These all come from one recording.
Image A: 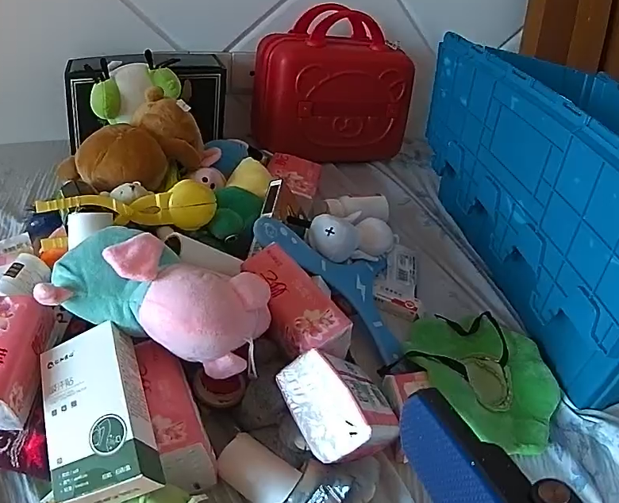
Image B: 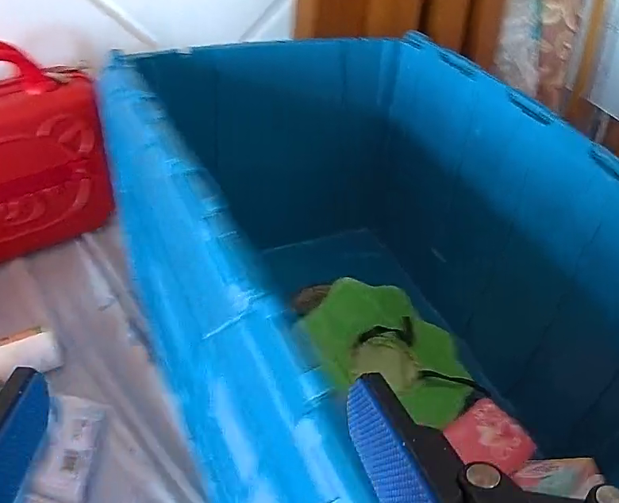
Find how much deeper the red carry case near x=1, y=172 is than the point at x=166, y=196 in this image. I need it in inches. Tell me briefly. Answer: Around 8.8 inches deeper.
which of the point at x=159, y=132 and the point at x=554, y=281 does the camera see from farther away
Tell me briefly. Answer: My answer is the point at x=554, y=281.
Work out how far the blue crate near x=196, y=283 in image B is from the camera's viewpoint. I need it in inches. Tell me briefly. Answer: That's 9.2 inches.
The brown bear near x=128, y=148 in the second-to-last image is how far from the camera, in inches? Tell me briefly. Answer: 21.9 inches.
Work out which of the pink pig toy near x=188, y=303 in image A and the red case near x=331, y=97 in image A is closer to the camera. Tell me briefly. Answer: The pink pig toy, I think.
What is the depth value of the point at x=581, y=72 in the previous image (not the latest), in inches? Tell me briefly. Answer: About 32.1 inches.
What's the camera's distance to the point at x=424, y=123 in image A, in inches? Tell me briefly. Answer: Roughly 43.3 inches from the viewpoint.
